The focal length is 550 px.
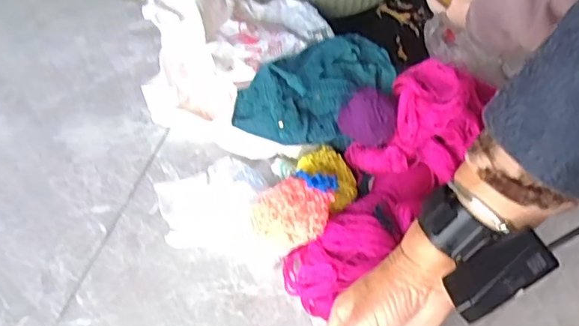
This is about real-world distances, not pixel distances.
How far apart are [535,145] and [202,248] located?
0.438 m

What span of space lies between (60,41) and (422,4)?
566 millimetres

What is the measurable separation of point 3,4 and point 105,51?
8.06 inches

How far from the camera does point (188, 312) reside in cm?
65.2

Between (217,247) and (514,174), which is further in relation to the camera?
(217,247)

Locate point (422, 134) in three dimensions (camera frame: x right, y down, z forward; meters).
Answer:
(0.149, -0.032, 0.621)

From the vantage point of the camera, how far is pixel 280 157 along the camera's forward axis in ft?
2.258

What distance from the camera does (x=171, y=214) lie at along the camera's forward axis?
2.179ft

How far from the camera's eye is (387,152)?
2.105 feet

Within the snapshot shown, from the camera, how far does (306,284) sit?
591 mm

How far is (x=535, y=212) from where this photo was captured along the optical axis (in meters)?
0.370

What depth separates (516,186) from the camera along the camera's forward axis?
36.4 cm

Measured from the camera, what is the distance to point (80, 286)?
2.216 ft

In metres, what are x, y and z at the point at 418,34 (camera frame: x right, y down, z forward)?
(0.192, -0.191, 0.822)

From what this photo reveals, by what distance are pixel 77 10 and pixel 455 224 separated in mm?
740

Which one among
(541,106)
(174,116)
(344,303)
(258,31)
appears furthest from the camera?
(174,116)

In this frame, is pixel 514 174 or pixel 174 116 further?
pixel 174 116

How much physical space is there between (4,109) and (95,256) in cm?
29.6

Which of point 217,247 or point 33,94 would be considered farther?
point 33,94

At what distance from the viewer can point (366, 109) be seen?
63.9cm

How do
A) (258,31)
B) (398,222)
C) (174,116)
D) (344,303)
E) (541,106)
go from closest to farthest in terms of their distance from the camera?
(541,106) < (344,303) < (398,222) < (258,31) < (174,116)

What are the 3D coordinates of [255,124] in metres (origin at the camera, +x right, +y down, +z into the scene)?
(-0.040, -0.045, 0.648)
